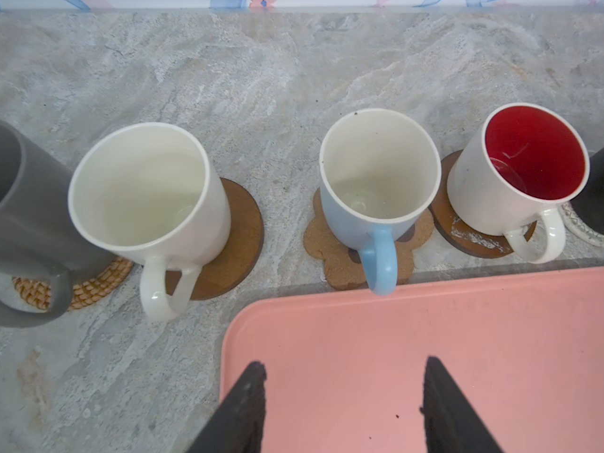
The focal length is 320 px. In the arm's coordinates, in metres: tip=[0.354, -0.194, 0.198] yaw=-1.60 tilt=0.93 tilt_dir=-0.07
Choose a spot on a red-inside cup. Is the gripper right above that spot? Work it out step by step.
Red-inside cup: pixel (524, 165)
Going straight down, the gripper lands at: (326, 366)
Error right in the image ≈ 0.182 m
Error up in the image ≈ 0.156 m
Image right, in the arm's axes = (cos(yaw), sin(yaw)) = (cos(-1.60), sin(-1.60)) = (-0.029, -1.000)
Image up, in the arm's axes = (-sin(yaw), cos(yaw)) = (1.000, -0.029)
Move = error right * image right + error up * image up = 0.182 * (-0.029, -1.000) + 0.156 * (1.000, -0.029) = (0.151, -0.187) m
New position = tip + move = (0.354, -0.194) + (0.151, -0.187) = (0.505, -0.381) m
Distance to move = sqrt(0.151^2 + (-0.187)^2) = 0.240 m
Lined up (within 0.02 m)? 0.240 >= 0.02, so no
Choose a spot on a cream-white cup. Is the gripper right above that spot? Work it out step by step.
Cream-white cup: pixel (147, 194)
Going straight down, the gripper lands at: (326, 366)
Error right in the image ≈ -0.141 m
Error up in the image ≈ 0.111 m
Image right, in the arm's axes = (cos(yaw), sin(yaw)) = (cos(-1.60), sin(-1.60)) = (-0.029, -1.000)
Image up, in the arm's axes = (-sin(yaw), cos(yaw)) = (1.000, -0.029)
Move = error right * image right + error up * image up = -0.141 * (-0.029, -1.000) + 0.111 * (1.000, -0.029) = (0.115, 0.138) m
New position = tip + move = (0.354, -0.194) + (0.115, 0.138) = (0.469, -0.056) m
Distance to move = sqrt(0.115^2 + 0.138^2) = 0.180 m
Lined up (within 0.02 m)? 0.180 >= 0.02, so no
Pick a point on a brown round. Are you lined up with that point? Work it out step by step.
Brown round: pixel (465, 239)
Going straight down, the gripper lands at: (326, 366)
Error right in the image ≈ 0.127 m
Error up in the image ≈ 0.098 m
Image right, in the arm's axes = (cos(yaw), sin(yaw)) = (cos(-1.60), sin(-1.60)) = (-0.029, -1.000)
Image up, in the arm's axes = (-sin(yaw), cos(yaw)) = (1.000, -0.029)
Move = error right * image right + error up * image up = 0.127 * (-0.029, -1.000) + 0.098 * (1.000, -0.029) = (0.094, -0.130) m
New position = tip + move = (0.354, -0.194) + (0.094, -0.130) = (0.448, -0.324) m
Distance to move = sqrt(0.094^2 + (-0.130)^2) = 0.160 m
Lined up (within 0.02 m)? 0.160 >= 0.02, so no
